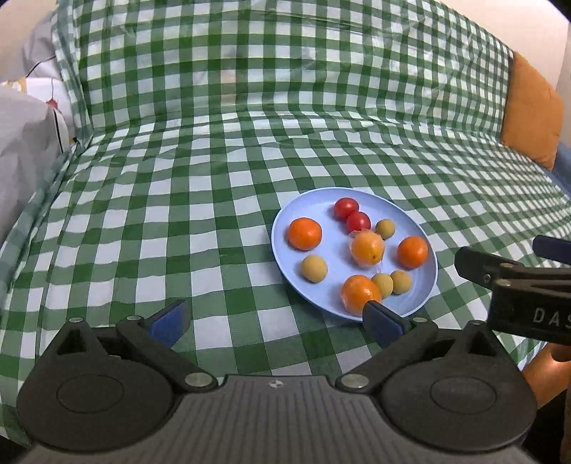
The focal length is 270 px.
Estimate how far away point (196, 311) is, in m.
0.241
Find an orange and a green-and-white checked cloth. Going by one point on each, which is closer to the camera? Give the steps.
Orange: pixel (304, 232), depth: about 29.0 cm
Green-and-white checked cloth: pixel (213, 111), depth: about 53.9 cm
Compare the depths: 29.0 < 53.9
Closer: orange
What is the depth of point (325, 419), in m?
0.046
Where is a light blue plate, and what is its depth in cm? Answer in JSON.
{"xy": [316, 203], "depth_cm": 35.0}
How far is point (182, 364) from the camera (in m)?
0.066
